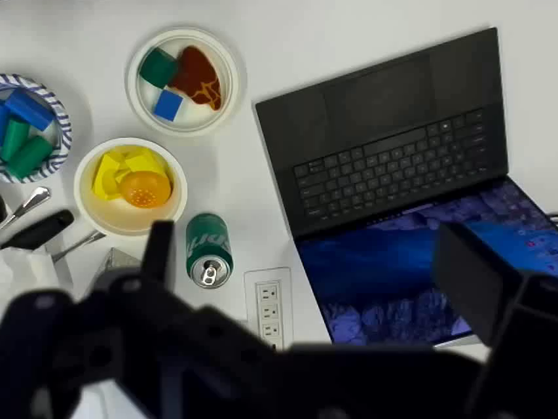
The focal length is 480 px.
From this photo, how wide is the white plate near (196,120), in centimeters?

15.6 cm

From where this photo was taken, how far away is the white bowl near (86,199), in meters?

0.664 m

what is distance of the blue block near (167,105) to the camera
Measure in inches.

26.3 in

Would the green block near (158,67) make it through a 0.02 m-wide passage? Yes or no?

no

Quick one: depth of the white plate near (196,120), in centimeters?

69.8 cm

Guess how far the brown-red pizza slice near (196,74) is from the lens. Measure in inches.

26.2 in

